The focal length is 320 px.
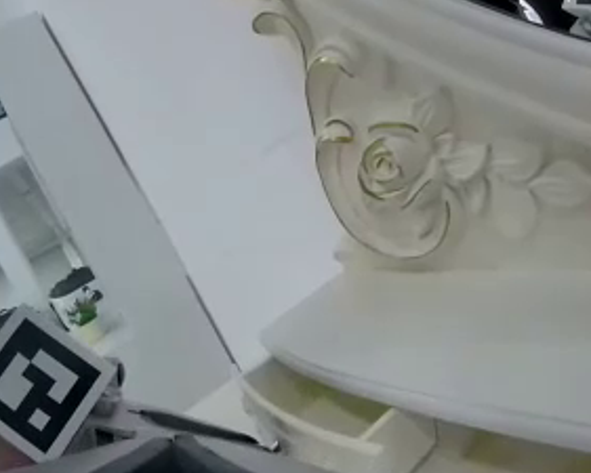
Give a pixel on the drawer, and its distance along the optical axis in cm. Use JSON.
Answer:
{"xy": [341, 419], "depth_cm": 25.0}

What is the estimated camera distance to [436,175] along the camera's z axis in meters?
0.230

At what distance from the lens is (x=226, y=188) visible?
0.523 m

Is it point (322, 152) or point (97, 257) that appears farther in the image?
point (97, 257)

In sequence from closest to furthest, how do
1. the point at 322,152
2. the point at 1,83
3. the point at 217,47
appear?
the point at 322,152 < the point at 217,47 < the point at 1,83

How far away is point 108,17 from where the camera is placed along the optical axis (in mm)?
488

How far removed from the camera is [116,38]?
0.512 meters

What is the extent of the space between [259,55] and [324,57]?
120 millimetres

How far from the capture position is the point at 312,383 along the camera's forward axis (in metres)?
0.284

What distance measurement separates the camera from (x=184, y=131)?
524 millimetres

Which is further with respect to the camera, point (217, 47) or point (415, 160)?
point (217, 47)

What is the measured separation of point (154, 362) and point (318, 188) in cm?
77.9

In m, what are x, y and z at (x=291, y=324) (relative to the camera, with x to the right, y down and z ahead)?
(-0.002, 0.081, 0.295)

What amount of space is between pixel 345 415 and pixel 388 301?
0.099 meters

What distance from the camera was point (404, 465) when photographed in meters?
0.183

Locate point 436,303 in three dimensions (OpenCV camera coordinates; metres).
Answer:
(0.105, 0.046, 0.240)

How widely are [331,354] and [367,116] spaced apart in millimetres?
177

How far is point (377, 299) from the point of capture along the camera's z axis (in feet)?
0.914
